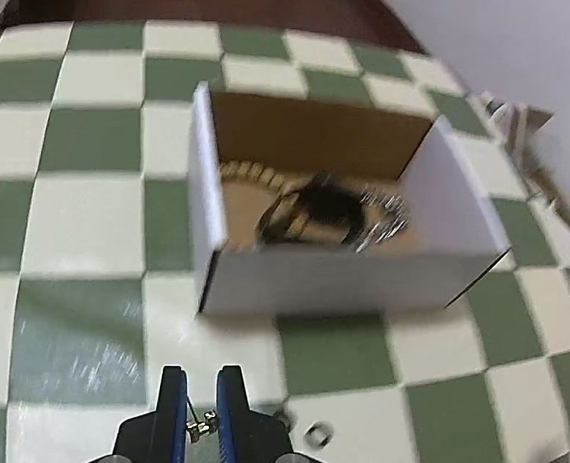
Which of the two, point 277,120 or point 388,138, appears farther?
point 388,138

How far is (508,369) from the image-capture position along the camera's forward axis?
28.9 centimetres

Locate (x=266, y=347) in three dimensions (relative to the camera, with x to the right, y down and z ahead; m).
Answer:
(-0.010, 0.066, 0.248)

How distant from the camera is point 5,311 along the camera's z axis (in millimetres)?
212

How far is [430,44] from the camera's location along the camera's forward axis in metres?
1.383

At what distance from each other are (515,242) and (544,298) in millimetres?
57

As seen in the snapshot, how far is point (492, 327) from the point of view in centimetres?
30.6

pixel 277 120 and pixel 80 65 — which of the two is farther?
pixel 80 65

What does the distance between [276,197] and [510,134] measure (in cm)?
76.3

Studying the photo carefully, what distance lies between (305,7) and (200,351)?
1.588 metres

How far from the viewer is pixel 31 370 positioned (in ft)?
0.651

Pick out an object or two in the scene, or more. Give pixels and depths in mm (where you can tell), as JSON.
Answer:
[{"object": "small silver earring", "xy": [199, 424]}, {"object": "checked table", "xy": [77, 219], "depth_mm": 260}]

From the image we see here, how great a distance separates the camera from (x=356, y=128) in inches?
12.22

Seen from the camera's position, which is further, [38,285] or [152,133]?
[152,133]

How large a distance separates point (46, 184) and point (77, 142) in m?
0.044

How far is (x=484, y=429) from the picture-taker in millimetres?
256

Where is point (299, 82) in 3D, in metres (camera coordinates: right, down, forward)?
(0.018, -0.142, 0.412)

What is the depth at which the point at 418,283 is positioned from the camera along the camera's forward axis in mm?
260
